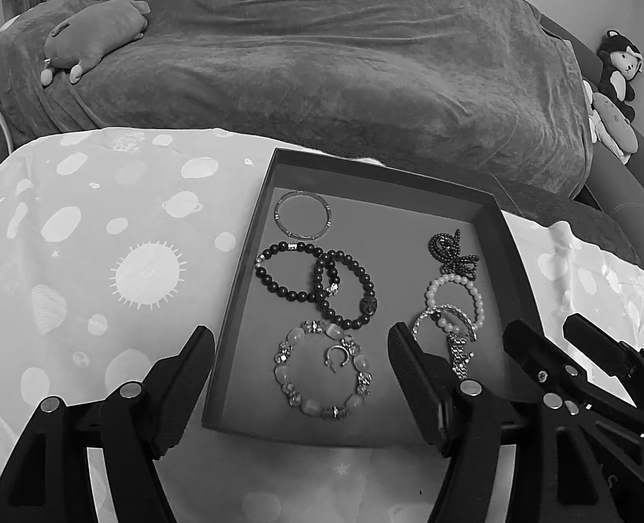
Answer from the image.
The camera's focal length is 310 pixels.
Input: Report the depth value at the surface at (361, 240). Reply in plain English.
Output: Close to 283 mm.
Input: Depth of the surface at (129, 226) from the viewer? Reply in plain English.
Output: The camera is 249 mm from the surface at (129, 226).
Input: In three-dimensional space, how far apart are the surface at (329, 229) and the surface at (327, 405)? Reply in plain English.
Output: My estimate is 158 mm.
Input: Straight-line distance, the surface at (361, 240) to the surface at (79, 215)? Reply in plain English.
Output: approx 294 mm
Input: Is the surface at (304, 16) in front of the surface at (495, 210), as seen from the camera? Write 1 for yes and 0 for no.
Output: 0
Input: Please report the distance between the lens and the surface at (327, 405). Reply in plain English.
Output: Roughly 191 mm from the viewpoint.
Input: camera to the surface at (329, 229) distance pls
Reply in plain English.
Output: Approximately 284 mm.
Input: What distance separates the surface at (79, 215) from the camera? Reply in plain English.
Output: The surface at (79, 215) sits about 244 mm away.
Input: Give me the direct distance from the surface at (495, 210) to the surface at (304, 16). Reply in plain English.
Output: roughly 969 mm
